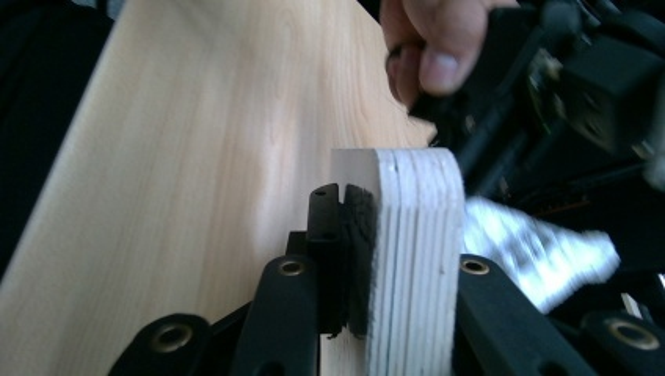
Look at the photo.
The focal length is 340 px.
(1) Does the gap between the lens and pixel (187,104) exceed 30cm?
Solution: no
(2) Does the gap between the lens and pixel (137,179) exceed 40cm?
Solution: no
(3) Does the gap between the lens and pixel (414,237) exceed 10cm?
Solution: no
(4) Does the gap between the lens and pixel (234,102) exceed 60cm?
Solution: no
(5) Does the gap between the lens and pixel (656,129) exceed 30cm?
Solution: no
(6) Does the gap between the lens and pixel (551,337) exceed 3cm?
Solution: yes
